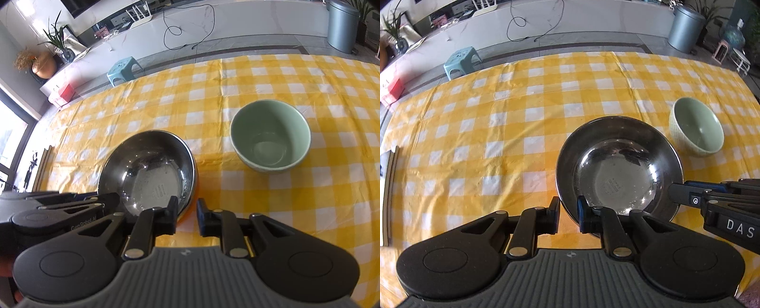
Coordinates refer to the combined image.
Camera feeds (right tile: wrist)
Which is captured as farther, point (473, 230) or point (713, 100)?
point (713, 100)

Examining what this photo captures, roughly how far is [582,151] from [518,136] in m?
0.12

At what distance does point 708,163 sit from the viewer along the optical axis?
0.22m

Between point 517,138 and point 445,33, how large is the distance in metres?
1.37

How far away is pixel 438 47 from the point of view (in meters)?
0.89

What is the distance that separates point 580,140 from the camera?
0.17 meters

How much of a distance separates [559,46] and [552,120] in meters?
1.01

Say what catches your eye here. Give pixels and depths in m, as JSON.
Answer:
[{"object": "steel bowl", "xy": [619, 165], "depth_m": 0.180}]

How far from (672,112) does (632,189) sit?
12.3 centimetres

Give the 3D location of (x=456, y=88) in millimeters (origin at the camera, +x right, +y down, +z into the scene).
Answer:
(-251, -154, 310)

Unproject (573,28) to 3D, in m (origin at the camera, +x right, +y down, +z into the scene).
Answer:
(0.026, -0.963, 1.055)

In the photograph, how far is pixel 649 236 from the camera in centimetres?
6.6

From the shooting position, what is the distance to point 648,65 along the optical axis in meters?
0.32

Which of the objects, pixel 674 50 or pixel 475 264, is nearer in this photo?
pixel 475 264

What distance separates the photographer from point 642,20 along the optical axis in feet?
3.23

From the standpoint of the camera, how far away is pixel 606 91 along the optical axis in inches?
11.16

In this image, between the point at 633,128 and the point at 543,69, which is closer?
the point at 633,128

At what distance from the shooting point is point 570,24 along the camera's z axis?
3.349 ft
